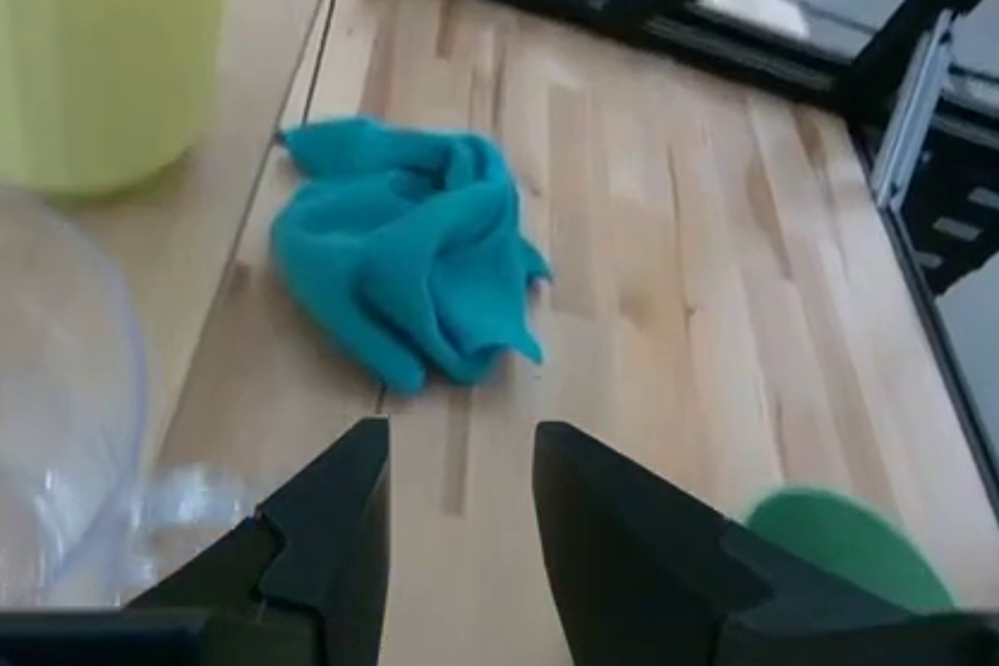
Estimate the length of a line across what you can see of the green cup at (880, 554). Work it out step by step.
Physical size ≈ 6.2 cm
Edges: (767, 498), (944, 587)
Size in the image = √((944 - 767)² + (587 - 498)²) = 198 px
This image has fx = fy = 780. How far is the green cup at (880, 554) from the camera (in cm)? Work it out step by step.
Distance from the camera = focal length · physical size / size in the image = 780 · 6.2 / 198 = 24.4 cm
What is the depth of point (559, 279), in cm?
45.6
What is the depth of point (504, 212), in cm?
41.0
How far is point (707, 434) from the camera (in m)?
0.418
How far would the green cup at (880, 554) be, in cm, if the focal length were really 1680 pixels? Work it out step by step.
Distance from the camera = focal length · physical size / size in the image = 1680 · 6.2 / 198 = 52.6 cm
